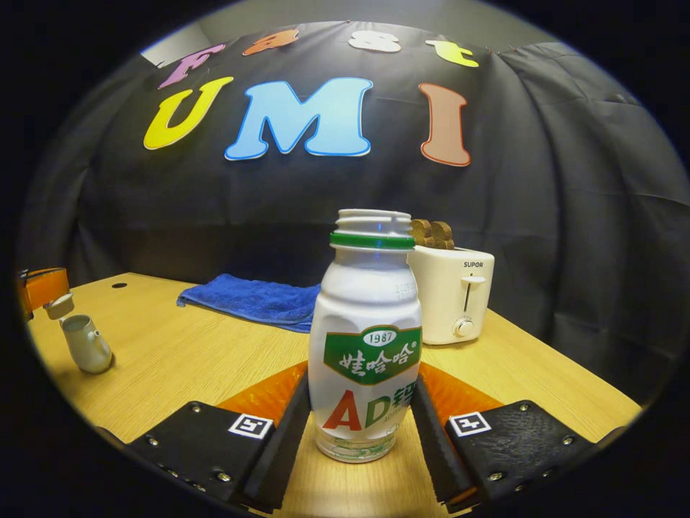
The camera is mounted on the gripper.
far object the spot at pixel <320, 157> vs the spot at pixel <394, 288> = spot at pixel <320, 157>
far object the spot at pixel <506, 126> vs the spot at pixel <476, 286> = spot at pixel <506, 126>
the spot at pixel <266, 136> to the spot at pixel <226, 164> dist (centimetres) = 11.9
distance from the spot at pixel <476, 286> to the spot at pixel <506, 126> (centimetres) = 56.9
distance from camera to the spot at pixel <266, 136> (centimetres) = 44.2
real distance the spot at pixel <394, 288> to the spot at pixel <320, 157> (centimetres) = 45.9
